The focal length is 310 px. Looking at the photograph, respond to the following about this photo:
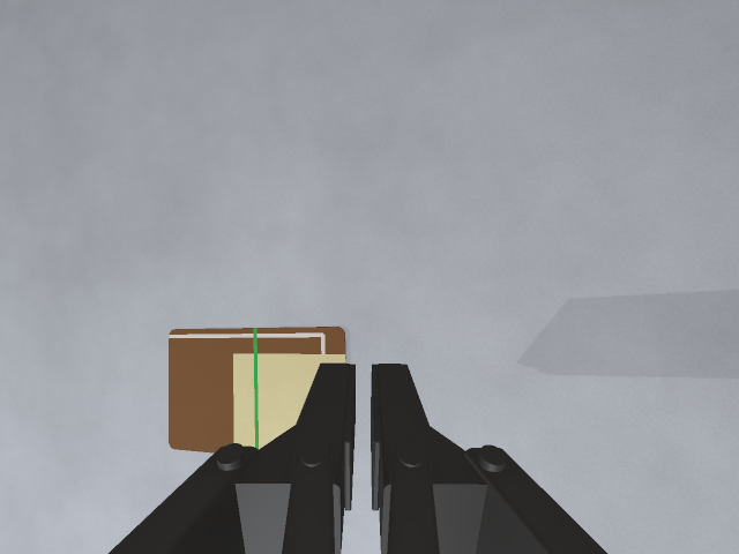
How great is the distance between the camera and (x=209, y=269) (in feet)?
0.467

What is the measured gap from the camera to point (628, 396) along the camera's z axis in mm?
101

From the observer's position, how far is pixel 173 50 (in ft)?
0.505

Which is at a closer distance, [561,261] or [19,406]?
[561,261]

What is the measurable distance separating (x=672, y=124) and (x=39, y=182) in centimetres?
29.0

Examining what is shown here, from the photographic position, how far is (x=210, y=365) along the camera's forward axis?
0.454 feet

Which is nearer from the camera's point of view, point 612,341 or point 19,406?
point 612,341

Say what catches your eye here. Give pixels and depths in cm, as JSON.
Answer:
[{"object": "card", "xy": [243, 382], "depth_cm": 13.4}]

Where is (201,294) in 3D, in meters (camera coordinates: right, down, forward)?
(-0.077, 0.008, 0.143)

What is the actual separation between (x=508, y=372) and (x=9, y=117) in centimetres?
29.6

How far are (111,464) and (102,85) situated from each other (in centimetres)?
19.3

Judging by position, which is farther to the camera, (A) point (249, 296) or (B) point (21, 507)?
(B) point (21, 507)

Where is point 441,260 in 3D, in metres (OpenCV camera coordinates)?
(0.027, -0.006, 0.118)

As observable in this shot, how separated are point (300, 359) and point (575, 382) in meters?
0.101

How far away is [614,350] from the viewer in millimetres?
103

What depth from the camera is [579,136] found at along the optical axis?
0.109m

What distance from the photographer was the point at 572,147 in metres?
0.109

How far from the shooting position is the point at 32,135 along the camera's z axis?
6.87 inches
